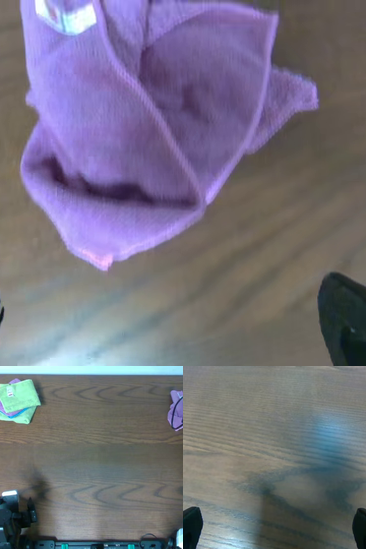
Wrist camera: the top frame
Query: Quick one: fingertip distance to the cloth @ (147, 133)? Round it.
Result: 10 centimeters
